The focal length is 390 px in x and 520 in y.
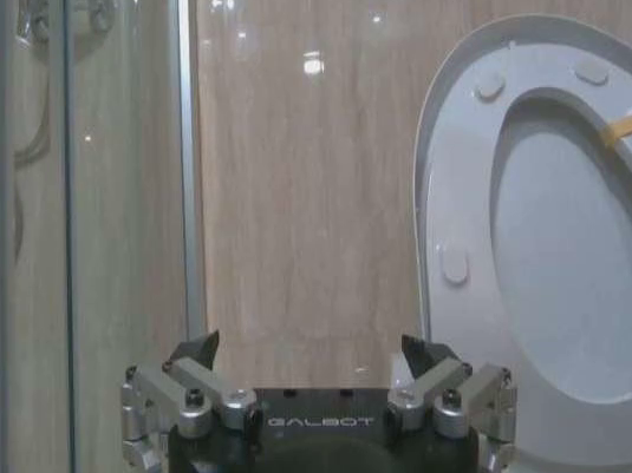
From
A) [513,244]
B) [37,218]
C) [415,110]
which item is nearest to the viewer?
[37,218]

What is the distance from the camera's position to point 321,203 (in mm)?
727

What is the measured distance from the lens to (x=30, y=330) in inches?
14.47

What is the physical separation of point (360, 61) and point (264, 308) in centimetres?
40.3

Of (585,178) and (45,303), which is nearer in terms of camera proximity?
(45,303)

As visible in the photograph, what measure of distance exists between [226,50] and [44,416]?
0.573 metres

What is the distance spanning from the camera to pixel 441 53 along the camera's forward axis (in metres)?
0.749

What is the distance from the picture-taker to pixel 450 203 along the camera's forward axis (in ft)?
1.428

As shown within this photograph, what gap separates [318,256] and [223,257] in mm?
179

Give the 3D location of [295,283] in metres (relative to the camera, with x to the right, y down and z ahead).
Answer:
(-0.040, 0.066, 0.720)

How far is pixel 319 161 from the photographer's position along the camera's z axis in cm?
73.2

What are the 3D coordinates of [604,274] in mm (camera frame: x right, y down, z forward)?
(344, 34, 477)

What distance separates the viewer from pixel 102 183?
0.496 meters

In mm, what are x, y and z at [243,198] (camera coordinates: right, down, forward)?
(-140, -54, 730)

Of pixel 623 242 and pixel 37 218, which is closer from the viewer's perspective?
pixel 37 218

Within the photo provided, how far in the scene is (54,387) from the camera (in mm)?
409

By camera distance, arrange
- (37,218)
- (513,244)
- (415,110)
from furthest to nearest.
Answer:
(415,110), (513,244), (37,218)

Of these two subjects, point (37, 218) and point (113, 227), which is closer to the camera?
point (37, 218)

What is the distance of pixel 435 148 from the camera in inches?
18.72

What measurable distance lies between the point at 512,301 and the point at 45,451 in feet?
1.765

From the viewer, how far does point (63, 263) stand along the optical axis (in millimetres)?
416

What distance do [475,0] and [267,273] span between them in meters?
0.569

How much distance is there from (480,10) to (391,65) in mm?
193
